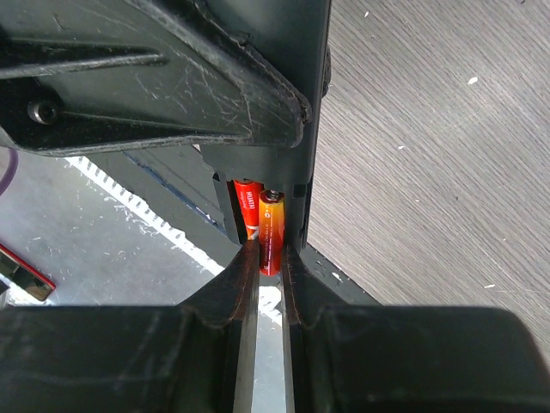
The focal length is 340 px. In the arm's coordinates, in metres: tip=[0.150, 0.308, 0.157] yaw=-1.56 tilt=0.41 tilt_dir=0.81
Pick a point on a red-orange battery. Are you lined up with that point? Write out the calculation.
Red-orange battery: at (271, 201)
Spot straight below the gripper: (327, 133)
Gap right in the image ≈ 0.004 m
Gap up in the image ≈ 0.032 m (measured parallel to the ground, though from here the point appears below the landing spot)
Image right, in the arm's axes = (cos(yaw), sin(yaw)) = (cos(-1.56), sin(-1.56)) = (0.011, -1.000)
Image up, in the arm's axes = (-sin(yaw), cos(yaw)) = (1.000, 0.011)
Move = gap right * image right + gap up * image up = 0.004 * (0.011, -1.000) + 0.032 * (1.000, 0.011) = (0.032, -0.004) m
Goal = tip + move = (0.150, 0.308) + (0.032, -0.004) = (0.182, 0.304) m
Length of the move = sqrt(0.032^2 + (-0.004)^2) = 0.032 m
Lined up (within 0.02 m)? 0.032 >= 0.02, so no
